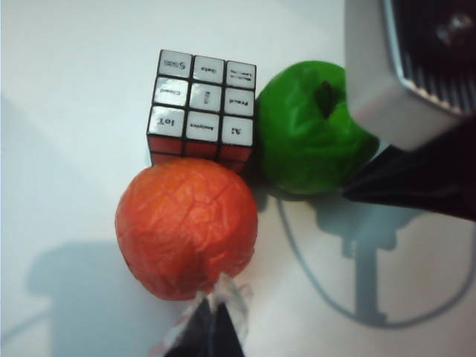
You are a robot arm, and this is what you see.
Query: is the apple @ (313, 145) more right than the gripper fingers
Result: yes
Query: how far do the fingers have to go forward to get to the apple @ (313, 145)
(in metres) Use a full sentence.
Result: The forward distance from the fingertips along the approach axis to the apple @ (313, 145) is 0.103 metres.
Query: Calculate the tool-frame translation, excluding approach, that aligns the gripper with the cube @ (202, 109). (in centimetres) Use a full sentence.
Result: The alignment correction needed for the cube @ (202, 109) in the gripper's frame is 1.4 centimetres to the left and 2.4 centimetres up.
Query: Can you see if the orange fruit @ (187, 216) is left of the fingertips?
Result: yes
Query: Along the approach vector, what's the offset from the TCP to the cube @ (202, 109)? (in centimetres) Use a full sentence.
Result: The approach depth from the fingertips to the cube @ (202, 109) is about 11.4 centimetres.
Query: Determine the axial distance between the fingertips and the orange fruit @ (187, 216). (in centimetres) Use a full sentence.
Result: The gripper's remaining advance to be level with the orange fruit @ (187, 216) is 5.6 centimetres.
